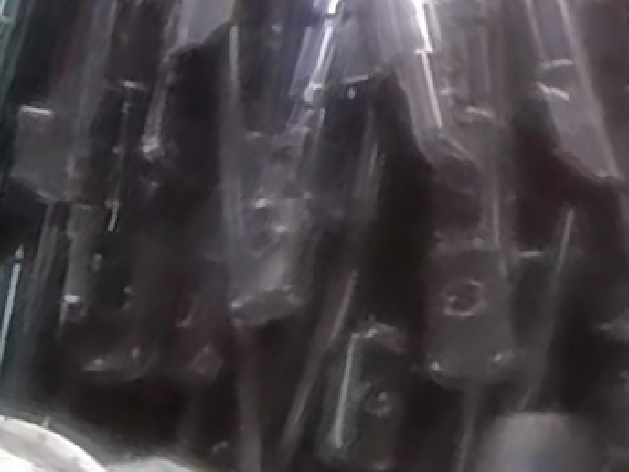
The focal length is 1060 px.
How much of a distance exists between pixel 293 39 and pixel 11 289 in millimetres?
138

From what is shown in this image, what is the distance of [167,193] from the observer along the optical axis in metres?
0.362

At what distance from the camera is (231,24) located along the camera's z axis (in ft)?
1.213

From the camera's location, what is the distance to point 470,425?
0.338 m

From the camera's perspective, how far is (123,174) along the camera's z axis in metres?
0.367

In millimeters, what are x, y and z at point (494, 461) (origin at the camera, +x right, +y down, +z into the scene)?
(57, 71, 336)

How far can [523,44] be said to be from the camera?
1.228 feet

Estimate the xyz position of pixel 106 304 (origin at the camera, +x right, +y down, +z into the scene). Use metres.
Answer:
(-0.066, 0.022, 0.337)

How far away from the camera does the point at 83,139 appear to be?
14.19 inches

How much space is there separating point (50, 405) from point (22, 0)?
5.70 inches

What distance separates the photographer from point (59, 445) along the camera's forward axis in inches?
12.50

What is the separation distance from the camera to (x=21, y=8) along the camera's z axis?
38.0 centimetres

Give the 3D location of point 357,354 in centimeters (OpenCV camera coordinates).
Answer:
(1.3, 3.7, 33.2)

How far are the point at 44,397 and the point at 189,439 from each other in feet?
0.173

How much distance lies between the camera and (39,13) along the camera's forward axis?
38.1cm
